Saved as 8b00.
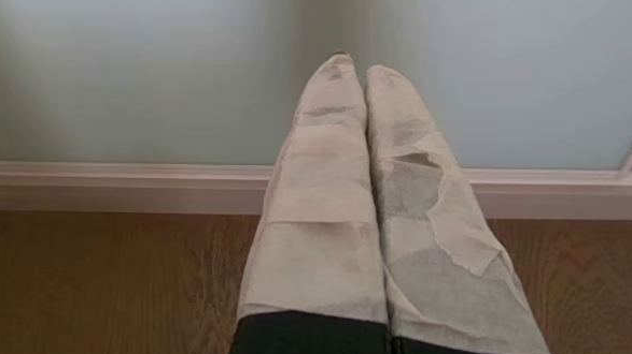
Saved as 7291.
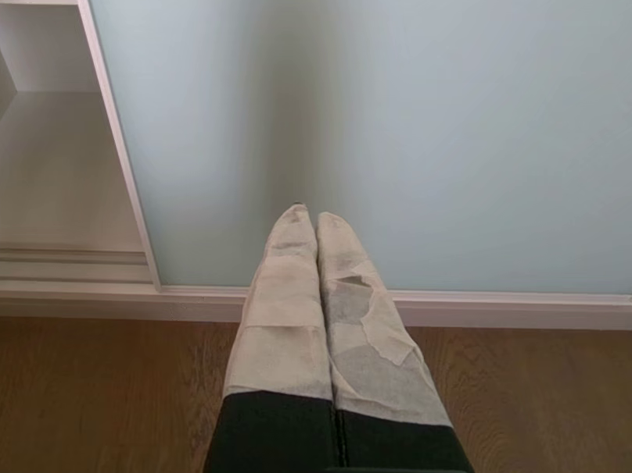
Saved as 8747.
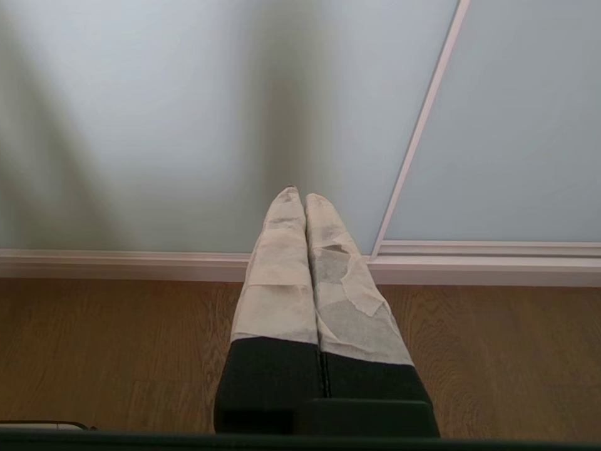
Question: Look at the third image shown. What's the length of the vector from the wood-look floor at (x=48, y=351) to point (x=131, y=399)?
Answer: Straight line: 0.217 m.

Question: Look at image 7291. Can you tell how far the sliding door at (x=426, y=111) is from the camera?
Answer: The depth is 0.640 m.

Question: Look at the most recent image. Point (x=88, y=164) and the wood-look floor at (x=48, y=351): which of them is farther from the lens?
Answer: The farther one is the wood-look floor at (x=48, y=351).

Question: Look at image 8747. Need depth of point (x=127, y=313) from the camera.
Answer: Point (x=127, y=313) sits about 0.873 m away.

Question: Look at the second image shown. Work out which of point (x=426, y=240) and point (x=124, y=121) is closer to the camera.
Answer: Closer: point (x=124, y=121)

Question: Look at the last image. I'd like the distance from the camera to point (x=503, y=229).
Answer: That's 0.894 m.

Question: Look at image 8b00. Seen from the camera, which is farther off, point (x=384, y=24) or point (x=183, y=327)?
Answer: That's point (x=183, y=327).

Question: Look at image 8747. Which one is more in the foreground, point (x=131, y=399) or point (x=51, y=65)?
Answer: Point (x=51, y=65).

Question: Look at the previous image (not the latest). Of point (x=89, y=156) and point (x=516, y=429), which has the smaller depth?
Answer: Going with point (x=516, y=429).

